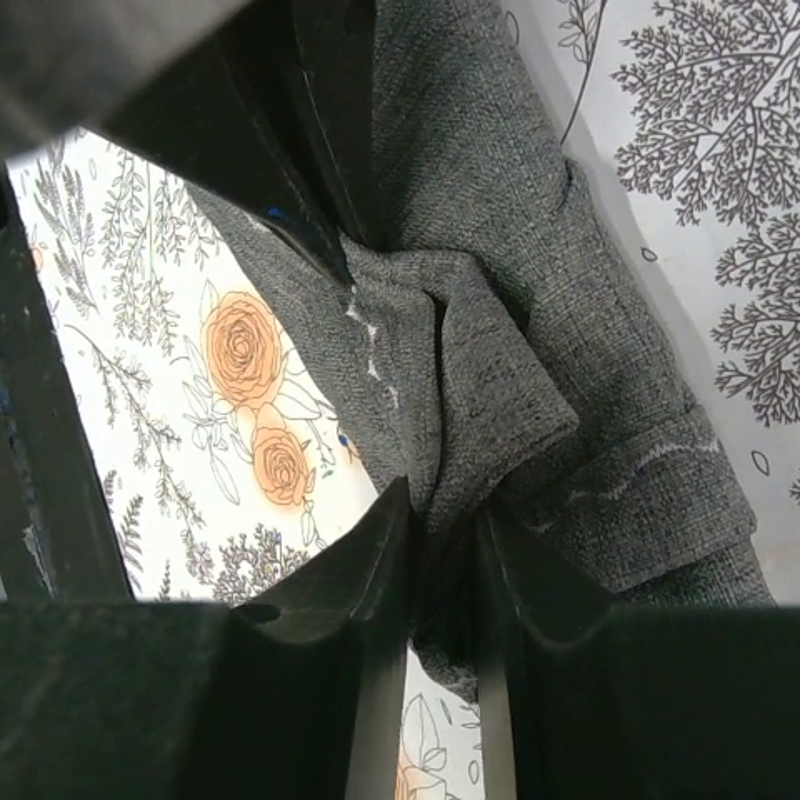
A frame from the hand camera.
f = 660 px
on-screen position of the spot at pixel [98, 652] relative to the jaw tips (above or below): below
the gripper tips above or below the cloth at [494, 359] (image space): below
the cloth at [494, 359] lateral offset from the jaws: right: 10 millimeters
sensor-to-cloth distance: 132 millimeters
